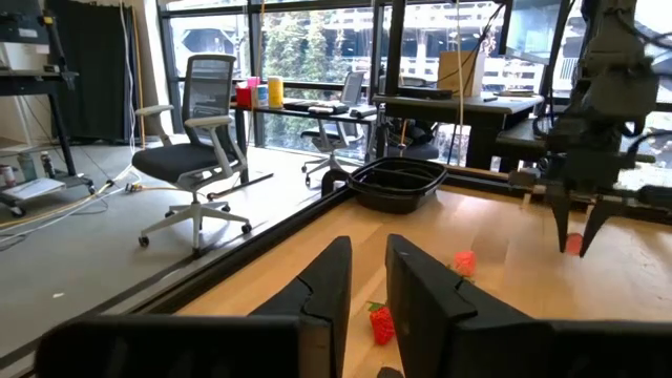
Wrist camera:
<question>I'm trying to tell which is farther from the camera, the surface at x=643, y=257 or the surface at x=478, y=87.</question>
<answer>The surface at x=478, y=87.</answer>
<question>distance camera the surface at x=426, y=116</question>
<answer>1073mm.</answer>
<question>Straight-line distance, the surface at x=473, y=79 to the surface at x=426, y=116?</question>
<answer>216mm.</answer>
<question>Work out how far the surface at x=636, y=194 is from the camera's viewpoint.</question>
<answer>399mm.</answer>
